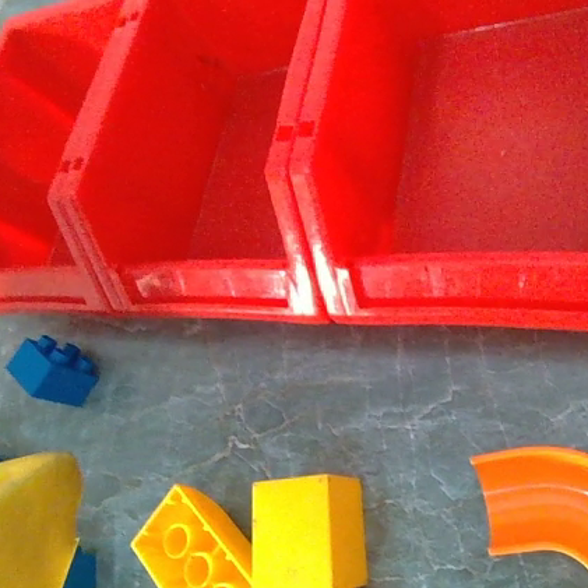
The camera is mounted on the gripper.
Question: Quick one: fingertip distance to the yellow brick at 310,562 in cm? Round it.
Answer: It's 11 cm.

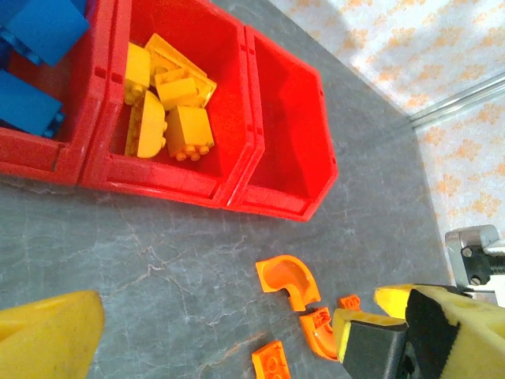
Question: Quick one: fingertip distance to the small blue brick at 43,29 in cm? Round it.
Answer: It's 20 cm.

